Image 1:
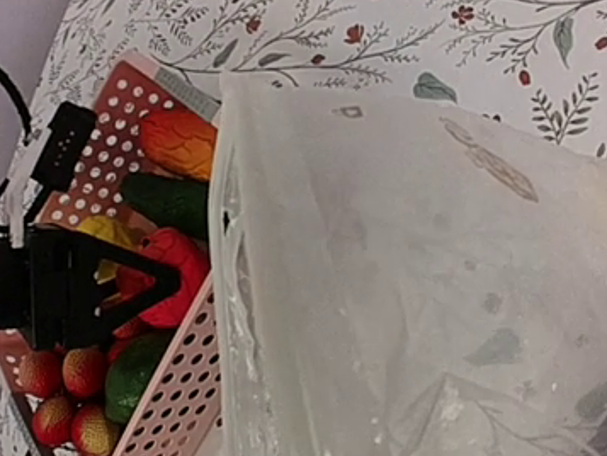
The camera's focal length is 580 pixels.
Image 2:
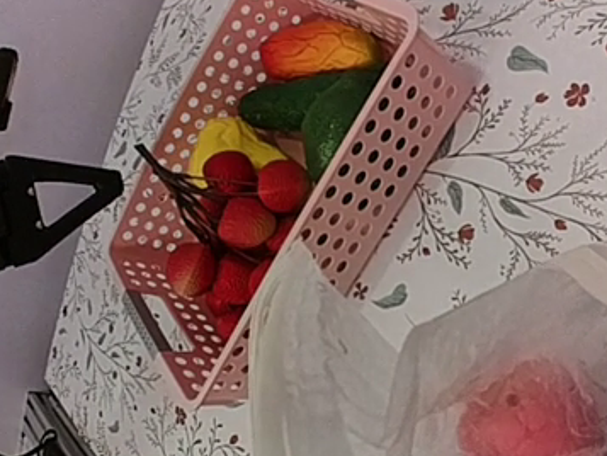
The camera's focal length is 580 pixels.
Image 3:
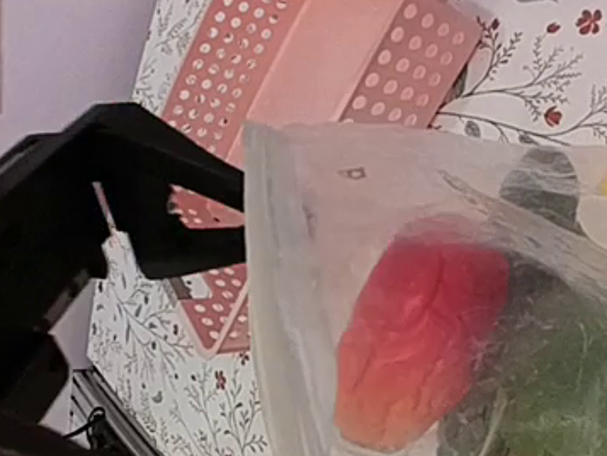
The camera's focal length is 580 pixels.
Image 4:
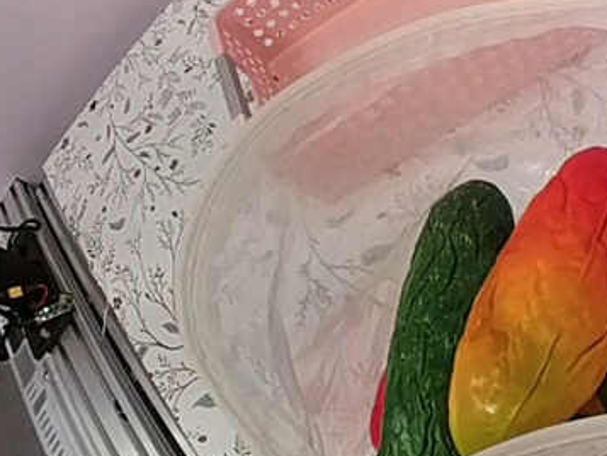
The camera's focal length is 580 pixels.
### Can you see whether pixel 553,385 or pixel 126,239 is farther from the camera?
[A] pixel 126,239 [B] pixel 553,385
[A]

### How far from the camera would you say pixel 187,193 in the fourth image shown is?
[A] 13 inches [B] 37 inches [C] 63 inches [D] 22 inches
[D]

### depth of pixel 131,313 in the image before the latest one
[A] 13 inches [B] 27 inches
[B]

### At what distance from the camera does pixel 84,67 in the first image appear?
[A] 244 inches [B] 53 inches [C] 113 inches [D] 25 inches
[D]

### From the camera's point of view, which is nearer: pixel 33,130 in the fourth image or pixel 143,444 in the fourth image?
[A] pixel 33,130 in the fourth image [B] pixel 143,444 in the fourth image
[B]

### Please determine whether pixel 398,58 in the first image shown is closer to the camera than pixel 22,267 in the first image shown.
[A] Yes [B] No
[B]

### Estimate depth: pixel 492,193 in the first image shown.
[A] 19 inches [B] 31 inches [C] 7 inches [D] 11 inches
[D]

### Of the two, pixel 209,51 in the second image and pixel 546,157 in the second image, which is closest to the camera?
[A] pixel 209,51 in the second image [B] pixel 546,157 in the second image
[B]

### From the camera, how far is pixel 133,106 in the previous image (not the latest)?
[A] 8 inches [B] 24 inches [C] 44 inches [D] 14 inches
[A]

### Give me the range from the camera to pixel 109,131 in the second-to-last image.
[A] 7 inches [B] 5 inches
[A]

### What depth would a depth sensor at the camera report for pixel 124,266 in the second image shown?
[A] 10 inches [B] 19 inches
[B]

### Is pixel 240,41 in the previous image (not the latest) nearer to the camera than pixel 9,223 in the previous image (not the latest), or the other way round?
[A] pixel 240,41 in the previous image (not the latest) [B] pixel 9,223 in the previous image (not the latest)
[B]

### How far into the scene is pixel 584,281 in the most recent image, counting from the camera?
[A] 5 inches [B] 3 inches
[A]

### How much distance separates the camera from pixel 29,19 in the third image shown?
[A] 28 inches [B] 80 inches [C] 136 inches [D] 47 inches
[A]

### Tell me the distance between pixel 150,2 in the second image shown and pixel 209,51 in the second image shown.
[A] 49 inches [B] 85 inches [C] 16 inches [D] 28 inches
[C]

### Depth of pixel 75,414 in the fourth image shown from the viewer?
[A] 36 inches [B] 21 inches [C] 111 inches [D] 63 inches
[B]

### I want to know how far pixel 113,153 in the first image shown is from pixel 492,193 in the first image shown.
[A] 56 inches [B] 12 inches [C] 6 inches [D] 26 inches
[B]

